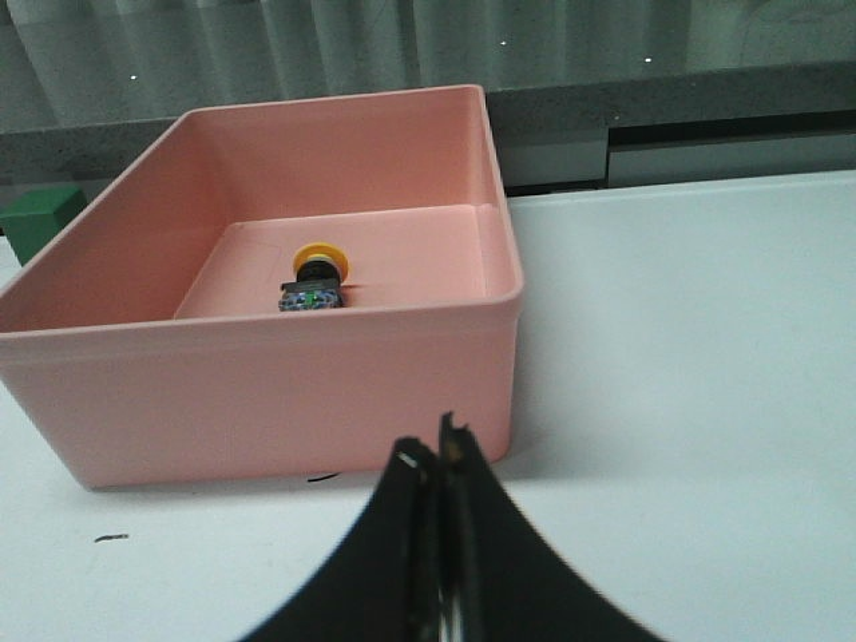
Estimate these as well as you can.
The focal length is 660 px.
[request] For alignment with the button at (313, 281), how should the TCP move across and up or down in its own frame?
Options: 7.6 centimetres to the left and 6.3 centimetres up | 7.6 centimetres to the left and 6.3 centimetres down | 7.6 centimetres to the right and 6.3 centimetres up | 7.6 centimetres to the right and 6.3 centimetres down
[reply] 7.6 centimetres to the left and 6.3 centimetres down
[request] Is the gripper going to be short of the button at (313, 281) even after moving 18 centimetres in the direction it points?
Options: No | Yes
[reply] Yes
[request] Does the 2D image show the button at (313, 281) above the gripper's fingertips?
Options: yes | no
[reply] yes
